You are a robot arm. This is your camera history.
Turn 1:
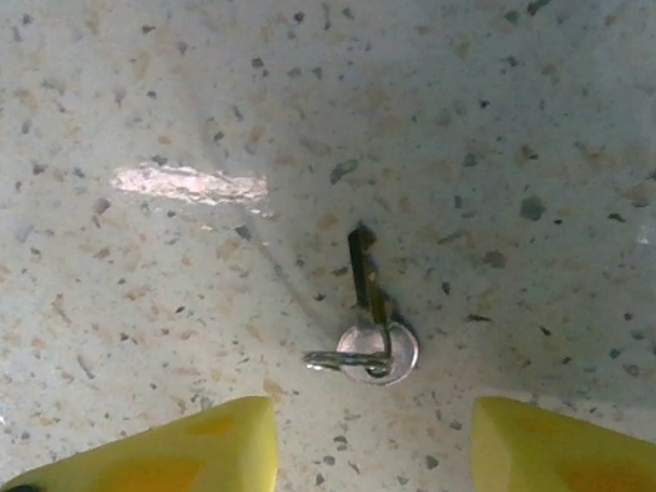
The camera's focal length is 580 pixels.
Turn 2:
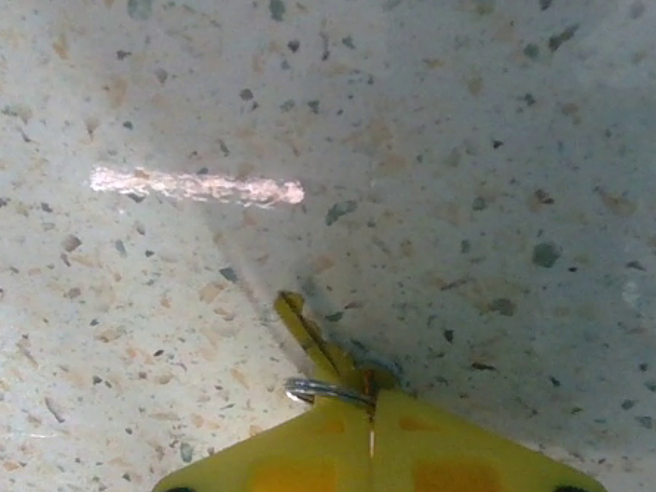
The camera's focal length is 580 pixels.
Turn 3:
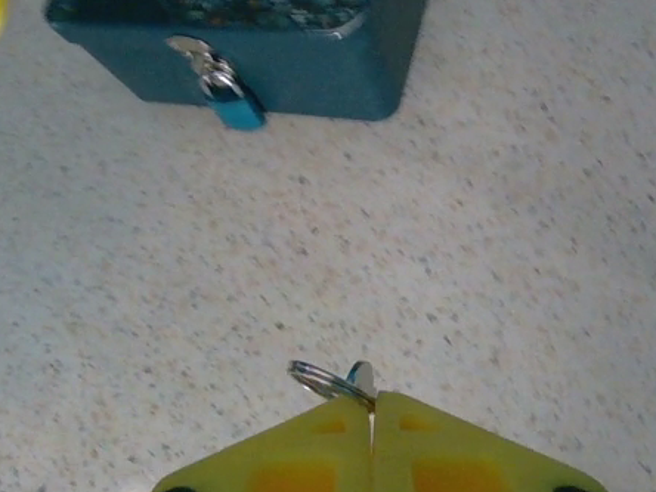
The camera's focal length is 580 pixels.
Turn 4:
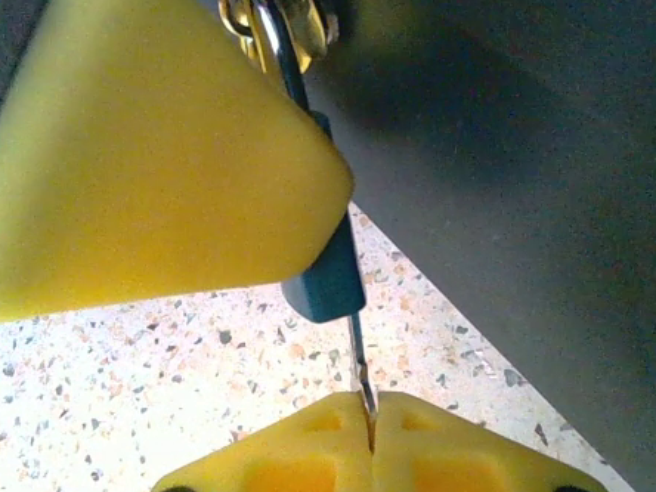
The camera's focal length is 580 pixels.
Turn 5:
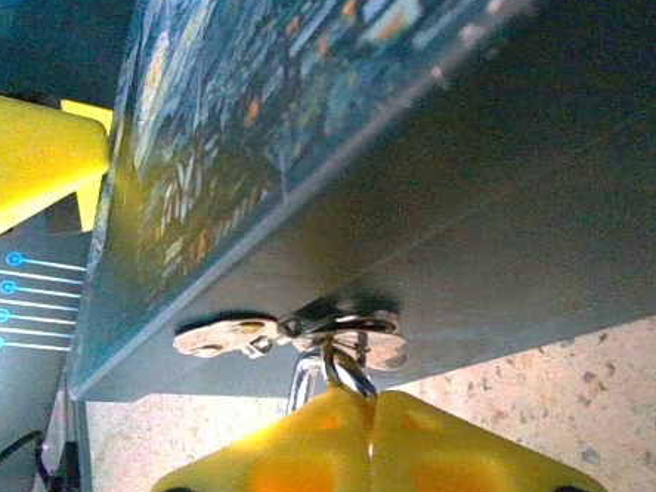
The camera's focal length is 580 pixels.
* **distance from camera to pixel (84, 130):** 165 millimetres
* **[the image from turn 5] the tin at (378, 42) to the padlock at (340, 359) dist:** 59 millimetres
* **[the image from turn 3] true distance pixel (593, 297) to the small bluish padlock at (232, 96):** 195 millimetres
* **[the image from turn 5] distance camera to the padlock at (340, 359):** 96 millimetres
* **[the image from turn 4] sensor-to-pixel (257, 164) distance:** 56 millimetres
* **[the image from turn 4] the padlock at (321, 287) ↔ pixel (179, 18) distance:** 40 millimetres
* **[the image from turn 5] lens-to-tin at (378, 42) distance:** 49 millimetres
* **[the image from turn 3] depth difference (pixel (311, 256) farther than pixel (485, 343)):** 39 millimetres
